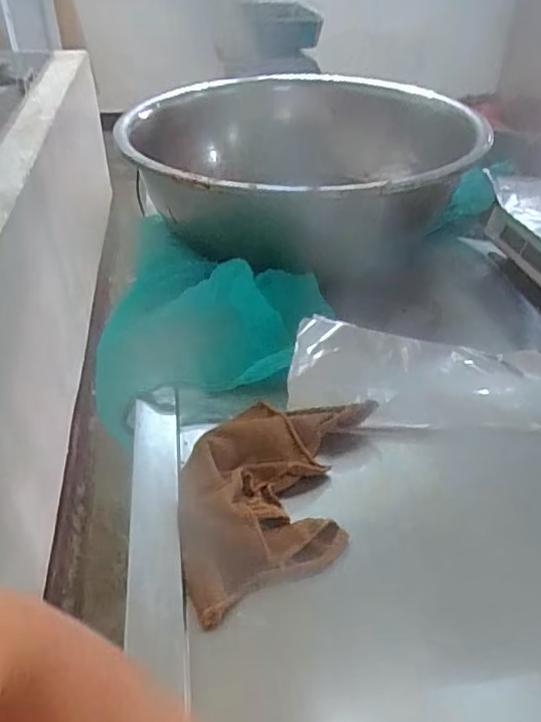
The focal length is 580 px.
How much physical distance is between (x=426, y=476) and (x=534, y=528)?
133 mm

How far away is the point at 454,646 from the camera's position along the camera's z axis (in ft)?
2.183

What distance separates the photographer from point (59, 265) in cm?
142.5

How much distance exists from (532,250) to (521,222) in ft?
0.192

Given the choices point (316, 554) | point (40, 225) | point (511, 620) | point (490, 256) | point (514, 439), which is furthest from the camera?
point (40, 225)

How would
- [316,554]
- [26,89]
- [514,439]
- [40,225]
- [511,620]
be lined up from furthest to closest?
1. [26,89]
2. [40,225]
3. [514,439]
4. [511,620]
5. [316,554]

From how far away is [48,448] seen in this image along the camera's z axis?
4.852 ft

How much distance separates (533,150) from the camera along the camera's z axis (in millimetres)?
1236

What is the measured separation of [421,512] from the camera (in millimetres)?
689

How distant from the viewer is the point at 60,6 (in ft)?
6.517

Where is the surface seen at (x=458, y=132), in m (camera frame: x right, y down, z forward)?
(0.410, -0.501, 1.269)

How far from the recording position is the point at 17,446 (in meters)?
1.479

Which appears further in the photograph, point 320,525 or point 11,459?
point 11,459

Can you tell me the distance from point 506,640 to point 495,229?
0.748 m

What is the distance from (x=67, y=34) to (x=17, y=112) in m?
0.672

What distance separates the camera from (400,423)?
73.6 cm

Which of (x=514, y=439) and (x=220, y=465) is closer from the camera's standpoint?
(x=220, y=465)

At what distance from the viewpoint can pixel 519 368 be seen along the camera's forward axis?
0.810 meters

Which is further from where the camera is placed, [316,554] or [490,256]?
[490,256]

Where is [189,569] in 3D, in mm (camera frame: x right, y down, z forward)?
(-78, 200, 555)

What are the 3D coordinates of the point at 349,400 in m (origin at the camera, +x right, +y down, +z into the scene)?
(0.100, 0.050, 0.733)

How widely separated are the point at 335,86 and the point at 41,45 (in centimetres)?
160.7

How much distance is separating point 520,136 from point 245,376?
0.911 metres
